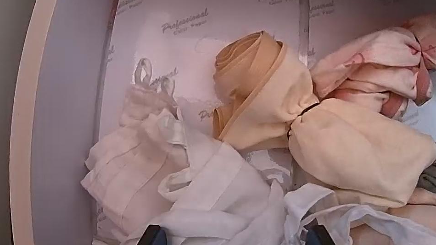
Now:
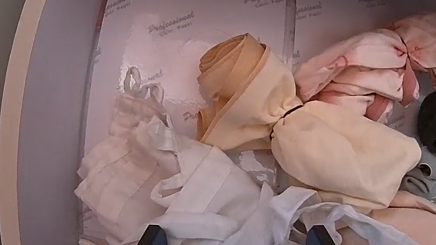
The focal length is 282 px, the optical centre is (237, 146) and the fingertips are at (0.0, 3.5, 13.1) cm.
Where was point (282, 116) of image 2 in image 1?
[299, 114]
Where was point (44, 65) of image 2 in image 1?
[55, 62]
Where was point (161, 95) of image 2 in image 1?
[172, 87]
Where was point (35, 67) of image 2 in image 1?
[45, 64]
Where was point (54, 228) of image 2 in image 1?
[69, 230]
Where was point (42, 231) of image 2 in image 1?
[57, 233]
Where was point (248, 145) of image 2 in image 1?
[265, 144]
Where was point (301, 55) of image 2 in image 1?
[316, 53]
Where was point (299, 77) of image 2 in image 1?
[316, 74]
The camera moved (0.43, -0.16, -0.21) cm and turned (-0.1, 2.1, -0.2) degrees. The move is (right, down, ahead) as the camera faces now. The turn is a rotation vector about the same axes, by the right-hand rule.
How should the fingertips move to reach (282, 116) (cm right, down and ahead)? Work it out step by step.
Same point in image 1: (299, 114)
Lens distortion: small
Corrected for the turn = (299, 114) rotated by (0.1, -2.1, 0.2) degrees = (288, 114)
Parallax in x = 288 - 282 = 6 px, too small to triangulate
Depth by eye: about 20.1 cm
Right of the camera = (x - centre x) * depth / focal length = (282 - 237) * 20.1 / 282 = 3.2 cm
Down from the camera = (y - centre y) * depth / focal length = (116 - 146) * 20.1 / 282 = -2.1 cm
From the fingertips = (right, down, depth) - fingertips = (3.2, -2.1, 20.1) - (0.0, 3.5, 13.1) = (3.2, -5.6, 7.0) cm
Would closing now pinch that exact spot? no
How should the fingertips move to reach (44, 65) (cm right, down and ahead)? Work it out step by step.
Same point in image 1: (55, 62)
Lens distortion: too large to triangulate
Depth by eye: about 14.9 cm
Right of the camera: about -12.9 cm
Down from the camera: about -5.4 cm
From the fingertips = (right, down, depth) - fingertips = (-12.9, -5.4, 14.9) - (0.0, 3.5, 13.1) = (-12.9, -8.9, 1.8) cm
Would closing now pinch that exact spot? no
